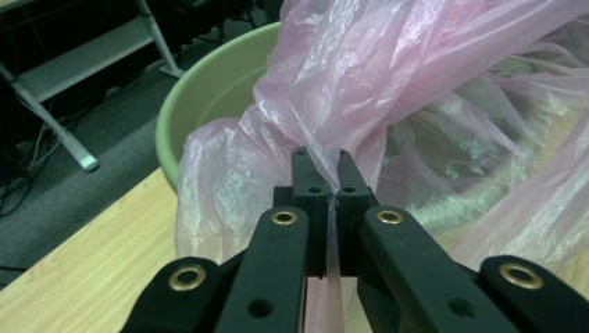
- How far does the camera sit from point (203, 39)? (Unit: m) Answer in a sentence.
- From the lens, point (203, 39) is about 2.24 metres away.
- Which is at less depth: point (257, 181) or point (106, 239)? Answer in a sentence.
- Of the two, point (257, 181) and point (106, 239), the one nearest the camera is point (257, 181).
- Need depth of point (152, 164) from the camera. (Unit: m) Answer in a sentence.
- From the viewpoint of this photo, point (152, 164) is 1.47 metres away.
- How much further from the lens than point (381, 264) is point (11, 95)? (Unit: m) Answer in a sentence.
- Seen from the camera, point (11, 95) lies further off than point (381, 264) by about 1.41 metres.
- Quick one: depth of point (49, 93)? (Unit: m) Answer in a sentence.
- The distance between the lens and point (49, 93) is 1.54 metres.
